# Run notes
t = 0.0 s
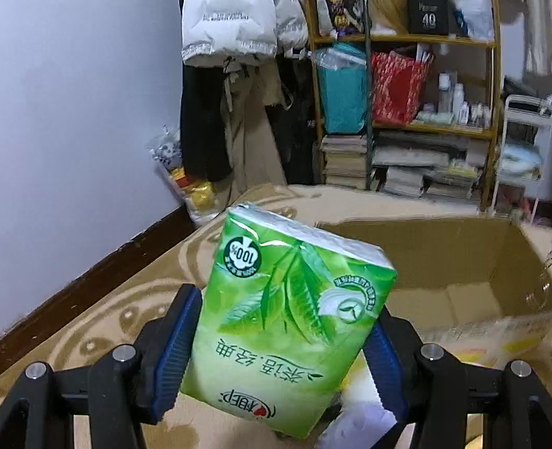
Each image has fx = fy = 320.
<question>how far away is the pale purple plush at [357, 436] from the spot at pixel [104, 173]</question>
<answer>1190 mm.</answer>
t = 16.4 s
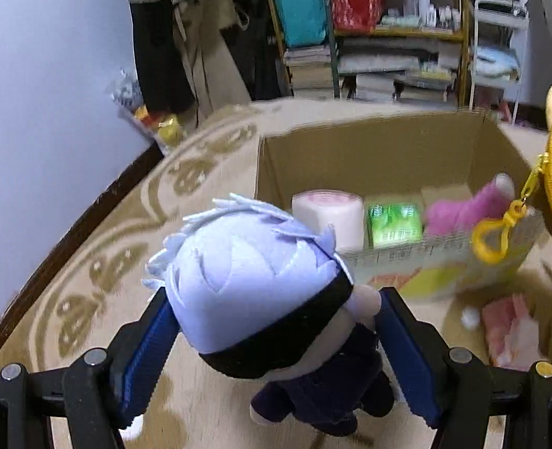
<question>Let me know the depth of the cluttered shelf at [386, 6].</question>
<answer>919 mm.</answer>
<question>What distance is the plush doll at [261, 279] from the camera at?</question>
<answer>86 mm.</answer>
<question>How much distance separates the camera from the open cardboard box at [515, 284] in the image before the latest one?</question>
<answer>291 mm.</answer>
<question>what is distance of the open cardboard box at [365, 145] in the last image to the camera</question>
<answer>307 mm.</answer>
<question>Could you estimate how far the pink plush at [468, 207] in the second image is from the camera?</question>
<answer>237 mm.</answer>
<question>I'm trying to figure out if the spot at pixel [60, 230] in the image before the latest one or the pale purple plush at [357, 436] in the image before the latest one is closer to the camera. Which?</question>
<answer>The pale purple plush at [357, 436] in the image before the latest one.</answer>
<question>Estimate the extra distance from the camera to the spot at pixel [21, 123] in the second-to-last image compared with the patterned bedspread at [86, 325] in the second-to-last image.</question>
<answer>370 mm.</answer>
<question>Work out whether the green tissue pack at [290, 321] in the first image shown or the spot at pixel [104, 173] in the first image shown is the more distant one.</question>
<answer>The spot at pixel [104, 173] in the first image shown.</answer>
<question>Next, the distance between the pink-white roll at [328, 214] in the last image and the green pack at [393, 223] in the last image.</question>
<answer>84 mm.</answer>
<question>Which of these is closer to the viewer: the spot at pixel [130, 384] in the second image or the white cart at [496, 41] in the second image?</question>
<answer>The spot at pixel [130, 384] in the second image.</answer>
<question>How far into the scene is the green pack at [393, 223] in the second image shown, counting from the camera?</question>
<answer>301 mm.</answer>
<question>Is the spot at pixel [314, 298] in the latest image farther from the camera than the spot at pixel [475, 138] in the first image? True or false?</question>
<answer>False.</answer>
